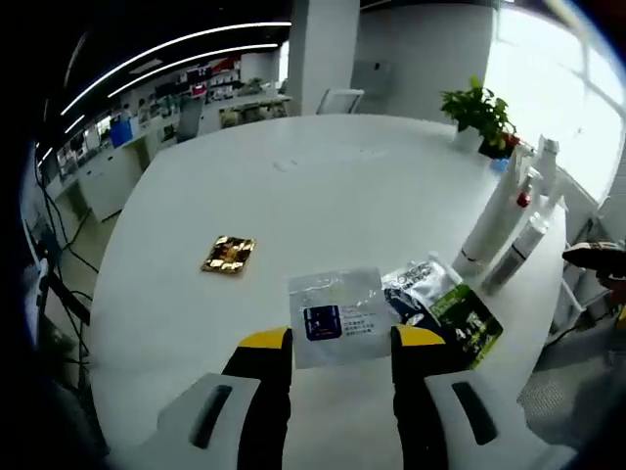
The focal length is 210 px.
Prompt: Quick one: depth of the point at [215, 108]?
Response: 60.3 inches from the camera.

Prompt: Is the point at [188, 92] or the point at [331, 181] the nearer one?
Response: The point at [331, 181], I think.

Prompt: quick check: the point at [230, 132] or the point at [272, 166] closer to cam?
Response: I'd say the point at [272, 166].

